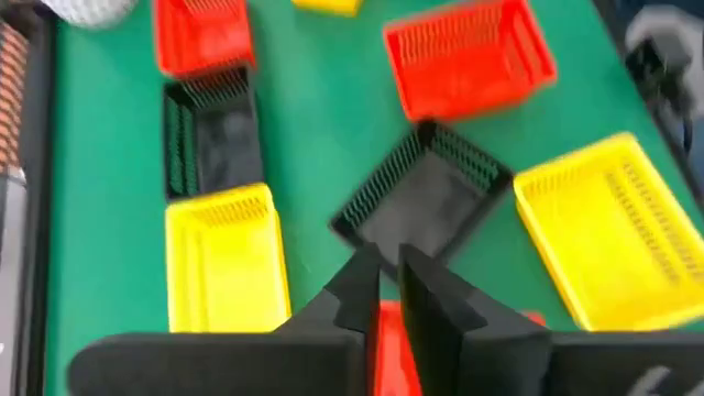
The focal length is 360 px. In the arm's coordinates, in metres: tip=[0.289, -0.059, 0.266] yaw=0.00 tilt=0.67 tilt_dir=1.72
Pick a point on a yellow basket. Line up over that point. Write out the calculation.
Yellow basket: at (617, 238)
Spot straight below the gripper: (396, 301)
Error right in the picture ≈ 0.221 m
Error up in the picture ≈ 0.059 m
Picture right, in the arm's axes = (cos(yaw), sin(yaw)) = (cos(0.00), sin(0.00)) = (1.000, 0.000)
Picture up, in the arm's axes = (-sin(yaw), cos(yaw)) = (0.000, 1.000)
Move = error right × picture right + error up × picture up = 0.221 × (1.000, 0.000) + 0.059 × (0.000, 1.000) = (0.221, 0.059) m
Target = tip + move = (0.289, -0.059) + (0.221, 0.059) = (0.510, 0.000) m
Length of the move = √(0.221² + 0.059²) = 0.229 m
Lined up already (within 0.02 m)? 0.229 ≥ 0.02, so no
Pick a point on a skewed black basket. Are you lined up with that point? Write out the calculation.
Skewed black basket: at (433, 188)
Spot straight below the gripper: (396, 301)
Error right in the picture ≈ 0.046 m
Error up in the picture ≈ 0.121 m
Picture right, in the arm's axes = (cos(yaw), sin(yaw)) = (cos(0.00), sin(0.00)) = (1.000, 0.000)
Picture up, in the arm's axes = (-sin(yaw), cos(yaw)) = (0.000, 1.000)
Move = error right × picture right + error up × picture up = 0.046 × (1.000, 0.000) + 0.121 × (0.000, 1.000) = (0.046, 0.121) m
Target = tip + move = (0.289, -0.059) + (0.046, 0.121) = (0.335, 0.062) m
Length of the move = √(0.046² + 0.121²) = 0.129 m
Lined up (within 0.02 m)? 0.129 ≥ 0.02, so no
